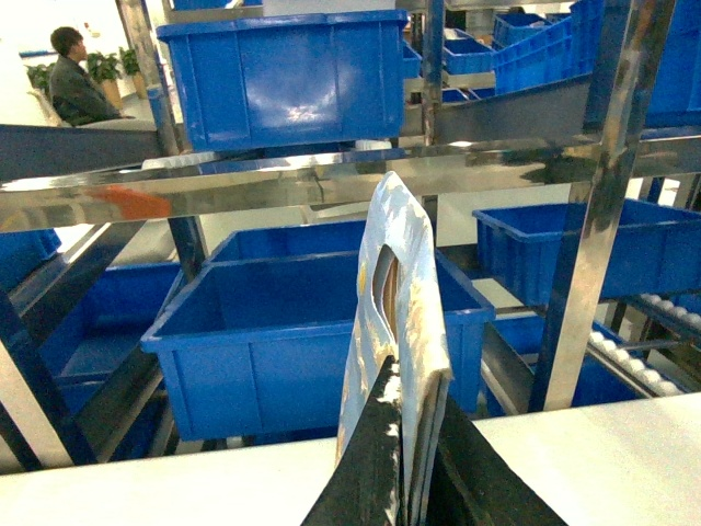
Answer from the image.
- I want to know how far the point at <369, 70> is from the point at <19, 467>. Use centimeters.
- 68.5 centimeters
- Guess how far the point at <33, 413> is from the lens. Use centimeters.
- 49.6 centimeters
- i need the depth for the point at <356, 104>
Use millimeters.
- 641 millimeters
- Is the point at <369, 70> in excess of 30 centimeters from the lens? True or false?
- true
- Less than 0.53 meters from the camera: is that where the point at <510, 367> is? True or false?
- false
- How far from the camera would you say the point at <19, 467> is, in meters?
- 0.538 meters
